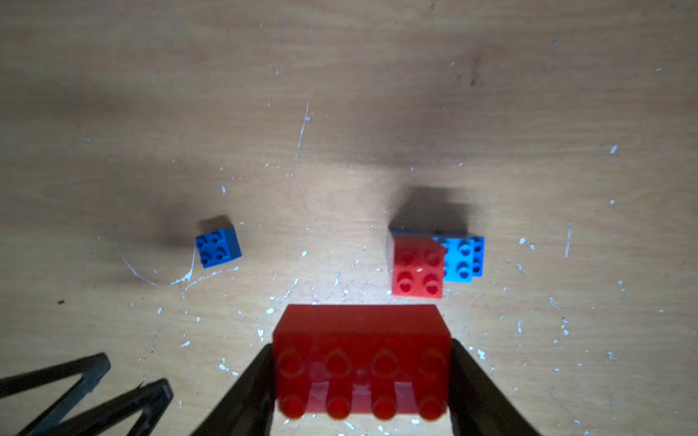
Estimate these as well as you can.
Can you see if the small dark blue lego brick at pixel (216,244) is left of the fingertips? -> Yes
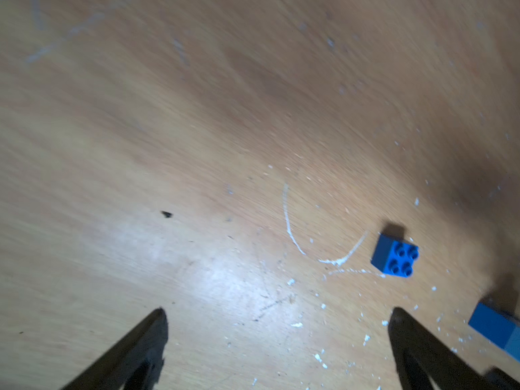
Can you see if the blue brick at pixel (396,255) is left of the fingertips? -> No
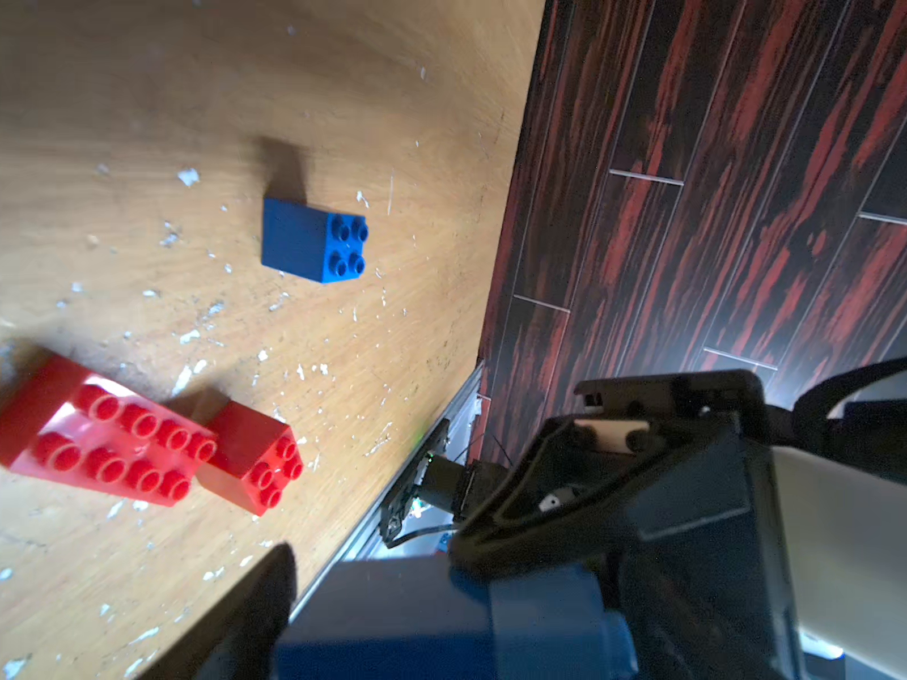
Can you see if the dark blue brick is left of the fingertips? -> Yes
